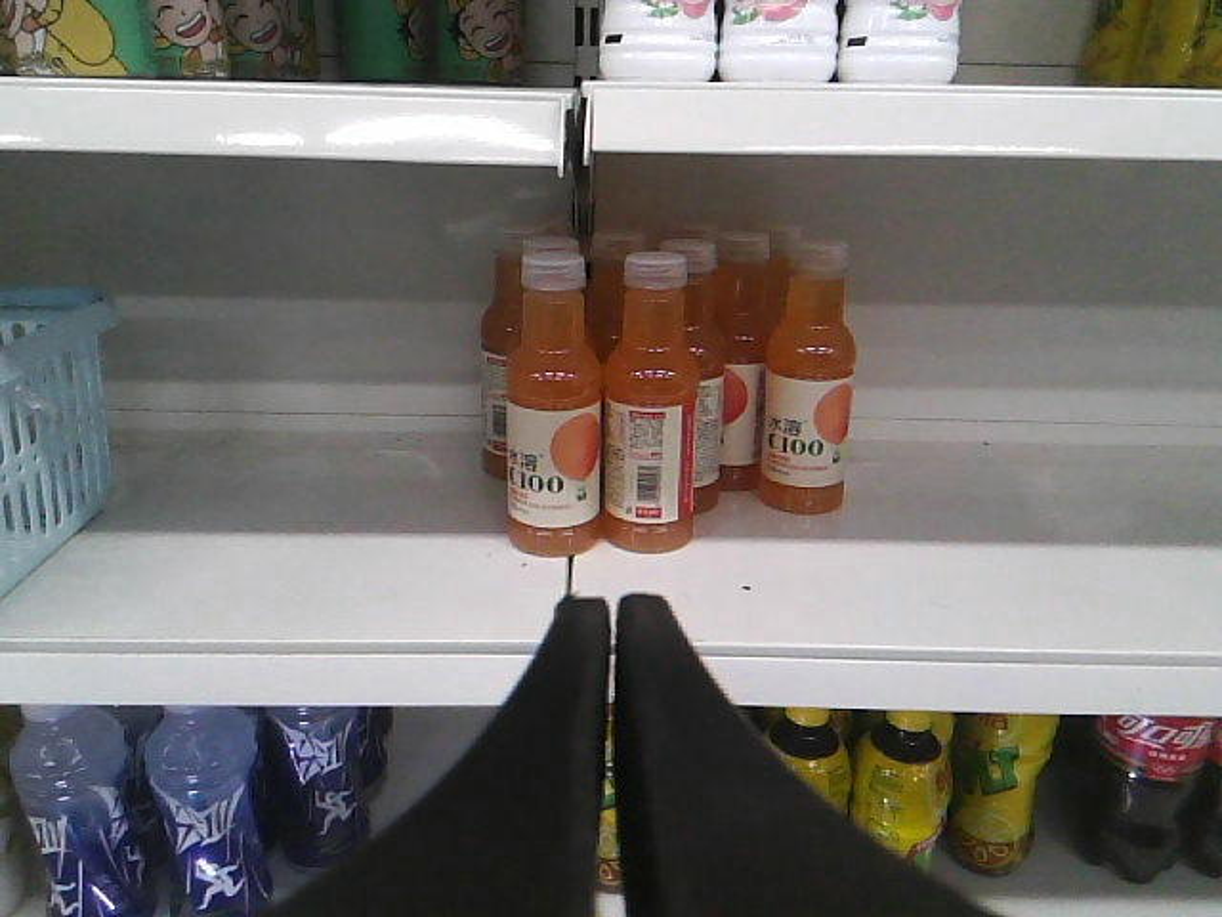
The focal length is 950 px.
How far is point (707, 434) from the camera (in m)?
0.669
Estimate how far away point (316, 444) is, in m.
0.815
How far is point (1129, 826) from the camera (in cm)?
73.4
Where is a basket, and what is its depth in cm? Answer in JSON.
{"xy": [52, 415], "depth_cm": 59.6}
